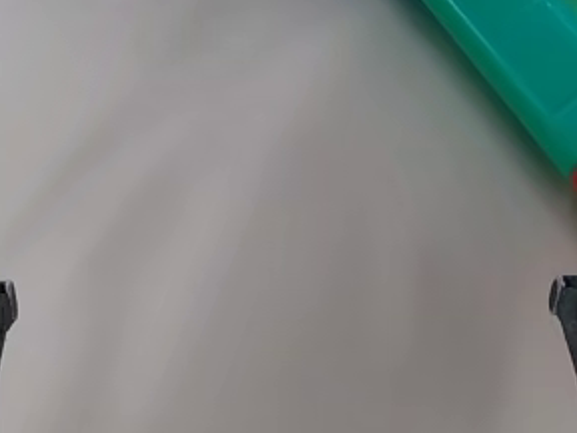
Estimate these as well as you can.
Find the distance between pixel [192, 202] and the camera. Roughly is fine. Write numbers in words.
Twenty-two centimetres.

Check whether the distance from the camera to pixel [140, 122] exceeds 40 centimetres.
No.

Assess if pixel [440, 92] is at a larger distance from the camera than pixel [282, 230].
Yes.

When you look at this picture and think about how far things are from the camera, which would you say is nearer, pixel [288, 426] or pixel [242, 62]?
Pixel [288, 426].

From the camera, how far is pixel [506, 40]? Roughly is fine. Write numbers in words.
Twenty-three centimetres.

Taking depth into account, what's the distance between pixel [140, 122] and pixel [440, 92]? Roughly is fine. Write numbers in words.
Ten centimetres.

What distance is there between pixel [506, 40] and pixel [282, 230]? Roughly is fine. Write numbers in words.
Nine centimetres.

